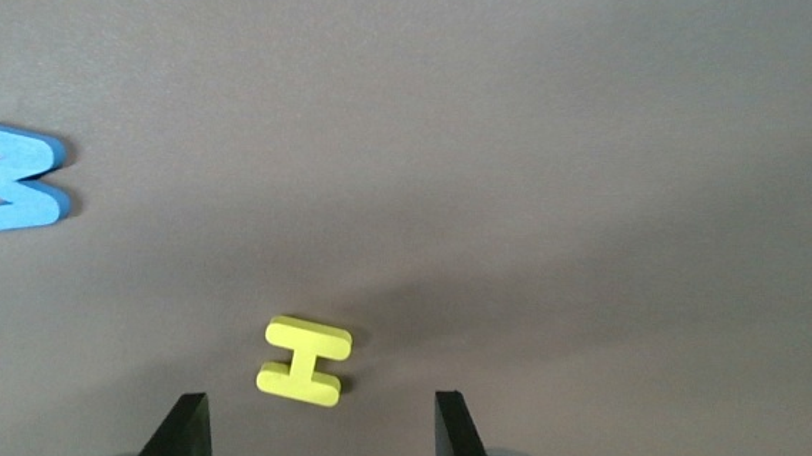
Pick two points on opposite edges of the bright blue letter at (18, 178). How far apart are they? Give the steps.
Physical size ≈ 3.5 cm
Edge pixels: (14, 129), (23, 227)
Size in the image = √((23 - 14)² + (227 - 129)²) = 98 px
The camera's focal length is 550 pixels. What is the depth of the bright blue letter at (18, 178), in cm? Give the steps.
Distance from the camera = focal length × physical size / size in the image = 550 × 3.5 / 98 = 19.6 cm
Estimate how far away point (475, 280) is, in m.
0.199
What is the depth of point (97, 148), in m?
0.196
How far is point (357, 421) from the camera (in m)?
0.217
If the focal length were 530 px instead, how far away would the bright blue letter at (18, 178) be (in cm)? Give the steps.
Distance from the camera = focal length × physical size / size in the image = 530 × 3.5 / 98 = 18.9 cm
